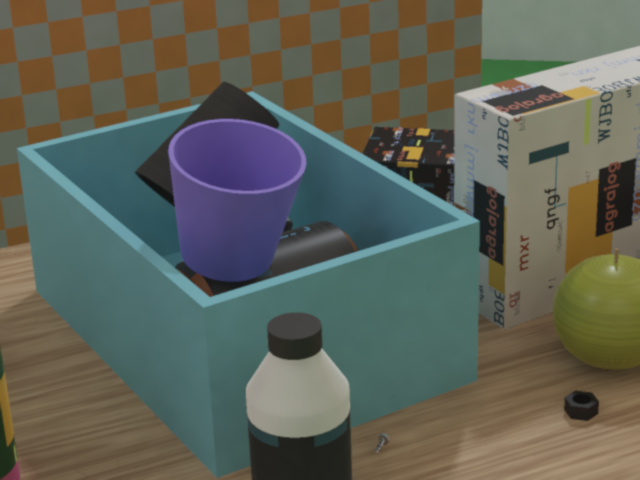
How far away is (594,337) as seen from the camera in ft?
3.140

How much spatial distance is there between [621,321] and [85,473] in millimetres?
358

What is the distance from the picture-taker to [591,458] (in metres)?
0.899

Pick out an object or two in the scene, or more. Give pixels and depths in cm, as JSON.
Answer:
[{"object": "nut", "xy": [581, 405], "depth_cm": 93.5}, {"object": "cup", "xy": [226, 217], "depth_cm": 91.0}]

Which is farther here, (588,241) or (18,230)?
(18,230)

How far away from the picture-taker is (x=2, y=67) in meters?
1.372

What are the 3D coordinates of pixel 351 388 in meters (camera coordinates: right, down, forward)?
(0.020, 0.095, 0.927)

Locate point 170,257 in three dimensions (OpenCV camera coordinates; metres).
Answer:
(-0.120, 0.014, 1.165)

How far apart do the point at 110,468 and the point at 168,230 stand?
0.964 ft

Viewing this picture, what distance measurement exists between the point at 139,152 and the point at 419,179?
22.9 cm

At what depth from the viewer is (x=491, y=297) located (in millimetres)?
1049

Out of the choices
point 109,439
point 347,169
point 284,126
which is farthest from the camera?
point 284,126

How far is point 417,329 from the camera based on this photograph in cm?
93.9

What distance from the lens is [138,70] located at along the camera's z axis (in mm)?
1430

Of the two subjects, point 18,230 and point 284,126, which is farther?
point 18,230

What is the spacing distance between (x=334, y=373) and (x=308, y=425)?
3.3 centimetres

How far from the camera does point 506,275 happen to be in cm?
102.7

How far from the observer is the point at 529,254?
1031 millimetres
